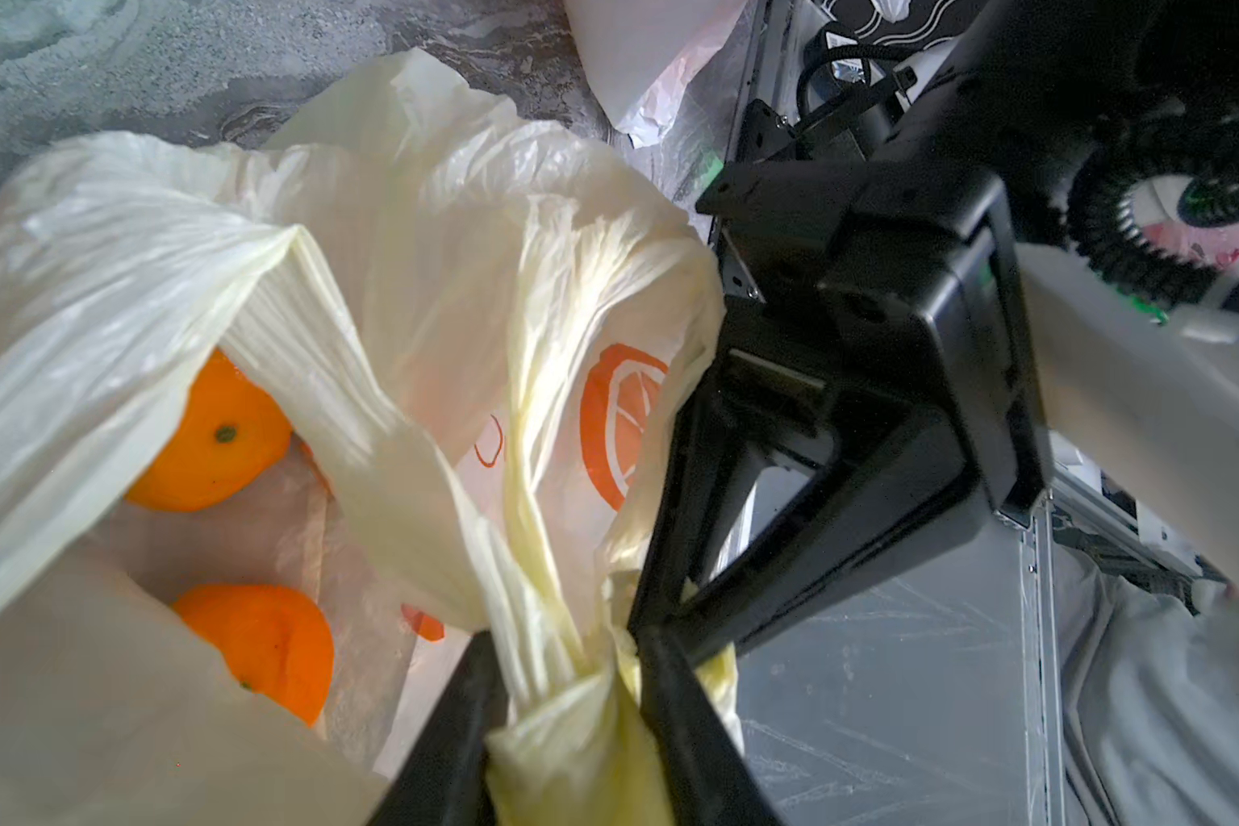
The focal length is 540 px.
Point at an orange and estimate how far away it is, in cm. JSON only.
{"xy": [263, 623], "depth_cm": 21.9}
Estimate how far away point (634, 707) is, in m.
0.081
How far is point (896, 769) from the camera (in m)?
0.450
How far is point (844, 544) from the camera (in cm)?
11.1
